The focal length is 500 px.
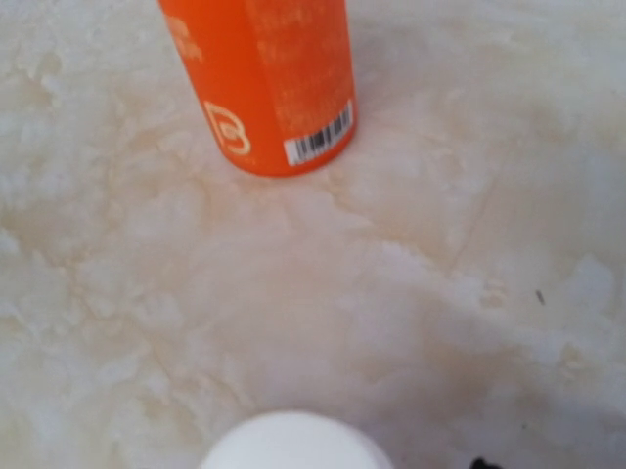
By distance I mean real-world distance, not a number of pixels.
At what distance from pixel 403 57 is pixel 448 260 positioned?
96mm

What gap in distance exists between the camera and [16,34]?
26.4 cm

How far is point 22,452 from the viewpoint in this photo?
5.18 inches

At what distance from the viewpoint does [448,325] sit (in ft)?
0.445

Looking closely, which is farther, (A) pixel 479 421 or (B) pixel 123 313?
(B) pixel 123 313

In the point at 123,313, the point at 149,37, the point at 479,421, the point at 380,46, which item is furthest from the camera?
the point at 149,37

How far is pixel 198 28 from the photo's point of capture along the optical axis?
4.73 inches

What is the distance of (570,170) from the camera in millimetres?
157

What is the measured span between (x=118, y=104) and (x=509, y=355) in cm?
18.4

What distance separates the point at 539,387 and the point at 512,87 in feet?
0.376

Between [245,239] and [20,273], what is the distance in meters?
0.087

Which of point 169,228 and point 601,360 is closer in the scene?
point 601,360

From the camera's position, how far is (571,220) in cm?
14.7

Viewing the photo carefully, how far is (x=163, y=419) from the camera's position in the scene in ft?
0.435

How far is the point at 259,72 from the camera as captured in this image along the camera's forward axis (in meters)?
0.130

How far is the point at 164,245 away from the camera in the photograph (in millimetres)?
164

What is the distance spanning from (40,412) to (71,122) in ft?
0.420

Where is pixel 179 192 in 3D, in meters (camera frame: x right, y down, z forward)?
(-0.046, -0.015, 0.175)

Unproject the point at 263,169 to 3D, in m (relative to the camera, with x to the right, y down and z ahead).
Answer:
(-0.015, -0.022, 0.166)

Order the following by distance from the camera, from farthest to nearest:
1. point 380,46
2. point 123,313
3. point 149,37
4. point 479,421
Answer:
1. point 149,37
2. point 380,46
3. point 123,313
4. point 479,421

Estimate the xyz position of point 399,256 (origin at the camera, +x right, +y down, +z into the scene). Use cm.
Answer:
(2.8, 0.7, 14.9)

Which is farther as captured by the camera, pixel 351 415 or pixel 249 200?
pixel 249 200

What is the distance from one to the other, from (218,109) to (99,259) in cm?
6.7
